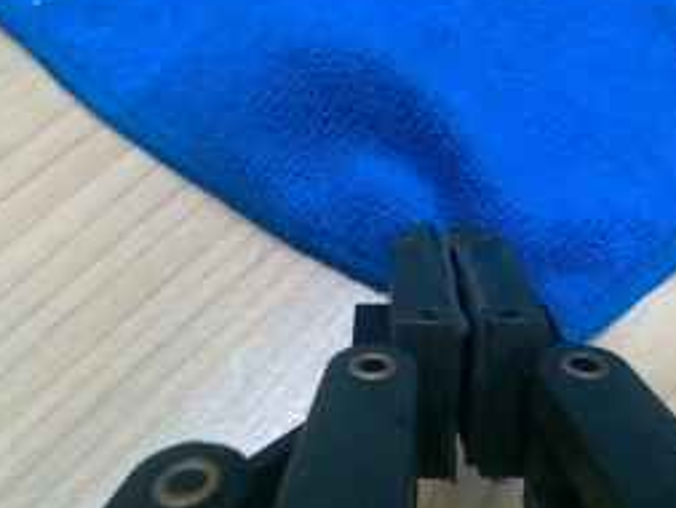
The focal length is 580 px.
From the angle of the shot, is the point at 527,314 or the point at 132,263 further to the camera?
the point at 132,263

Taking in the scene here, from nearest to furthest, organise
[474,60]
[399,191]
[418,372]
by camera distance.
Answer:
[418,372] → [399,191] → [474,60]

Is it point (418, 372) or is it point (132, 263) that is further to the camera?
point (132, 263)

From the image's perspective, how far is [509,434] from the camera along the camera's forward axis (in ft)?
0.248

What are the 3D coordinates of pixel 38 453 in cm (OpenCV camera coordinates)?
(-5.5, 3.6, 11.2)

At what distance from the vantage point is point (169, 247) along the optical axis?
0.417ft

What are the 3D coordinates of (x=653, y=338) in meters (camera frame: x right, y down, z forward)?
(0.061, 0.016, 0.107)

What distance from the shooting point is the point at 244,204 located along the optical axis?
12.9 centimetres

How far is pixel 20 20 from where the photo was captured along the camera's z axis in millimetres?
160

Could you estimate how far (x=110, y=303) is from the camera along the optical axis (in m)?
0.123

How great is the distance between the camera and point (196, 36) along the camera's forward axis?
0.490 ft

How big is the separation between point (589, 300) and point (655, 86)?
2.58 inches

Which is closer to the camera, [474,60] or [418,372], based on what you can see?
[418,372]

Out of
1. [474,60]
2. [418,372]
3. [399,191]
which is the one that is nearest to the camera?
[418,372]

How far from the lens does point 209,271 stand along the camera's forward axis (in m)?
0.123

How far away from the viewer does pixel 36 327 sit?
12.3cm

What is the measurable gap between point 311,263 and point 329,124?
29 mm

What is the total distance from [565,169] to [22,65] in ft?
0.449

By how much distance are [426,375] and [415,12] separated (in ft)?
0.342

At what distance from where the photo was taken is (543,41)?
0.441 ft

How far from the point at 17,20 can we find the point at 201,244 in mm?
90

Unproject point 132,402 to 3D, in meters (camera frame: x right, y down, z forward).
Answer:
(-0.039, 0.028, 0.114)

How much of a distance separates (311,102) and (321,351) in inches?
2.11
